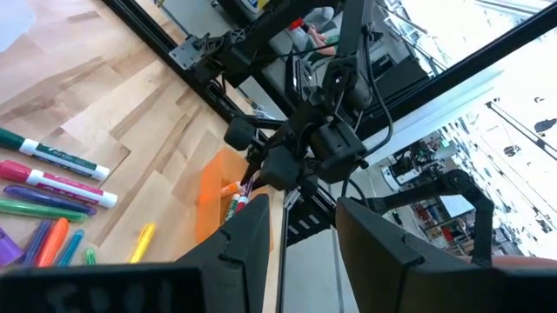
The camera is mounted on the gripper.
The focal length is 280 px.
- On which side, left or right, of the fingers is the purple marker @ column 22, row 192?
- left
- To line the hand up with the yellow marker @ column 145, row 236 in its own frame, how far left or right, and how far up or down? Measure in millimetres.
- left by 191 mm and down by 167 mm
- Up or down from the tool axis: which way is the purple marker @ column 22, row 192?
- down
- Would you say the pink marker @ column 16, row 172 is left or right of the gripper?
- left
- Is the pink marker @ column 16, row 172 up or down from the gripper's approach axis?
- down
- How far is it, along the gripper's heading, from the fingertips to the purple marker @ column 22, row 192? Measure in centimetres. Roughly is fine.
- about 16 cm
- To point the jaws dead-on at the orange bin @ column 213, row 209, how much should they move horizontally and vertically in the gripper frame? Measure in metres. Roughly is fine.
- left by 0.12 m and down by 0.18 m
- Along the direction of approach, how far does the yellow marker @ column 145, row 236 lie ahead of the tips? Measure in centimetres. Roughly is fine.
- about 22 cm
